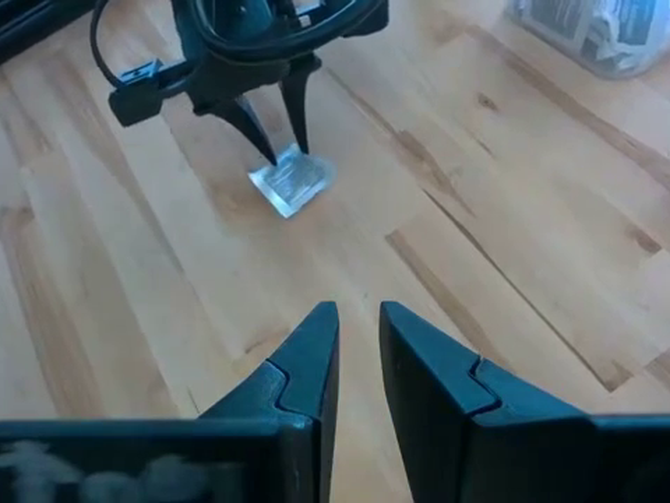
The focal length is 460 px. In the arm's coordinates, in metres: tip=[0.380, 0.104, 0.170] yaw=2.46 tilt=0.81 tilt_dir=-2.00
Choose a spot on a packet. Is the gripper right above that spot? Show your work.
Packet: at (292, 182)
Going straight down, the gripper lands at: (418, 401)
Offset right in the image ≈ -0.081 m
Offset up in the image ≈ 0.160 m
Image right, in the arm's axes = (cos(yaw), sin(yaw)) = (cos(2.46), sin(2.46)) = (-0.777, 0.630)
Image up, in the arm's axes = (-sin(yaw), cos(yaw)) = (-0.630, -0.777)
Move = offset right * image right + offset up * image up = -0.081 * (-0.777, 0.630) + 0.160 * (-0.630, -0.777) = (-0.038, -0.175) m
Goal = tip + move = (0.380, 0.104) + (-0.038, -0.175) = (0.342, -0.071) m
Distance to move = sqrt((-0.038)^2 + (-0.175)^2) = 0.179 m
Lined up (within 0.02 m)? 0.179 >= 0.02, so no
